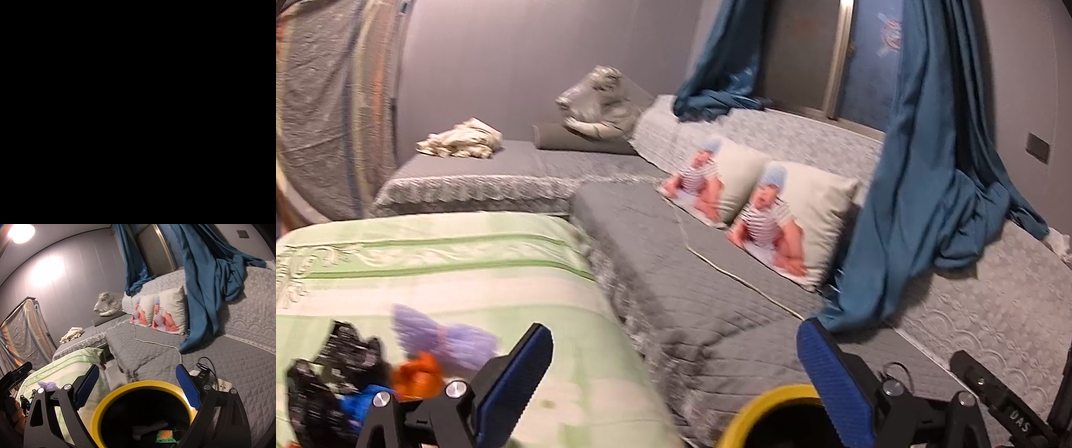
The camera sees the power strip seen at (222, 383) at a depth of 25 centimetres.
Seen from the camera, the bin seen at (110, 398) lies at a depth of 27 centimetres.
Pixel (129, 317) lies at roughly 172 centimetres from the camera.
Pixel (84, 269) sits 183 centimetres from the camera.
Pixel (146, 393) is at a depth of 30 centimetres.
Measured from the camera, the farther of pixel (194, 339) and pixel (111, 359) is pixel (111, 359).
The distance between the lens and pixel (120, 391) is 29 centimetres.
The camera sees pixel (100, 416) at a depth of 22 centimetres.
